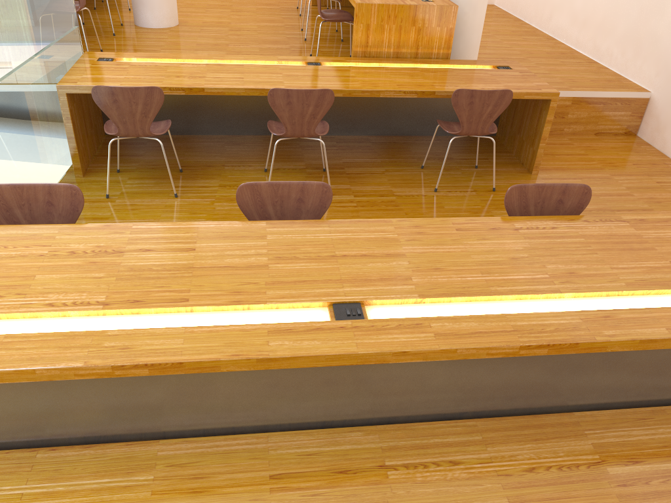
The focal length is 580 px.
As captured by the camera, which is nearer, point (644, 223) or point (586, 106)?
point (644, 223)

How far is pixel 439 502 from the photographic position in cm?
163

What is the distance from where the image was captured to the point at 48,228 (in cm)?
212

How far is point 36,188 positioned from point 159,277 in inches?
28.4

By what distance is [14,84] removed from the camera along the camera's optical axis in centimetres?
308

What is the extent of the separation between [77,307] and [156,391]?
1.21 ft

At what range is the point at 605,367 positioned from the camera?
72.9 inches

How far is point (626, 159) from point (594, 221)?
252 cm

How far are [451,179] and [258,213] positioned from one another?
2.06 meters

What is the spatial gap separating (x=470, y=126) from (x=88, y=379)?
2.83 m

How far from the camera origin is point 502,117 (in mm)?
4667

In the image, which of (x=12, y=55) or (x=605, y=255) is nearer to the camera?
(x=605, y=255)

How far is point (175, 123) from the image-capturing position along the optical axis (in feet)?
14.4

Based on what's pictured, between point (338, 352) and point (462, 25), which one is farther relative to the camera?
point (462, 25)

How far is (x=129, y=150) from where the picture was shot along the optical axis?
4164mm

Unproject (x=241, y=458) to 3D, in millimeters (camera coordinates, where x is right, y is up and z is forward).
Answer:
(-276, -609, 1708)

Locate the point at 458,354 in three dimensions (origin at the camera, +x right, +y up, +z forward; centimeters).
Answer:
(36, -30, 172)

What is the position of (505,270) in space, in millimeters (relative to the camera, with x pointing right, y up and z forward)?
(602, -66, 2058)

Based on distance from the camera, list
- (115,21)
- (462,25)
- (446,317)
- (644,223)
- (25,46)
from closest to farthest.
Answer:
(446,317) < (644,223) < (25,46) < (462,25) < (115,21)

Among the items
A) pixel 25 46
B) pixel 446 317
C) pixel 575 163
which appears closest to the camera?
pixel 446 317

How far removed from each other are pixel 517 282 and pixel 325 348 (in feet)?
2.47

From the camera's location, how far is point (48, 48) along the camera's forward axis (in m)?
3.50

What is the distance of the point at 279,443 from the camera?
5.77ft
